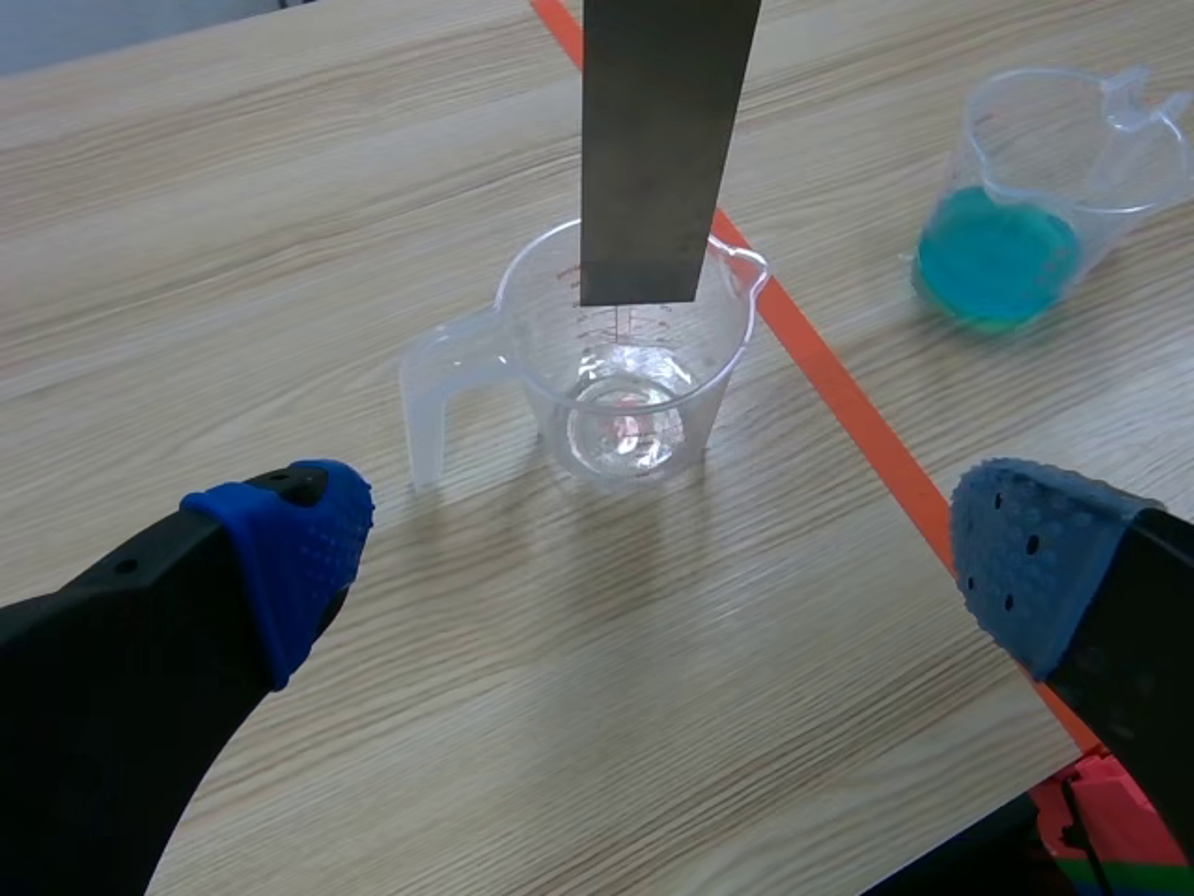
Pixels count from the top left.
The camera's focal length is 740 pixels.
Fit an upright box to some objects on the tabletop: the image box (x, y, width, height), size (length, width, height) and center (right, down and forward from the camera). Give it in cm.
clear plastic measuring cup: [401, 220, 368, 269]; [12.7, 7.9, 8.9]; [-0.8, -2.8, 29.9] cm

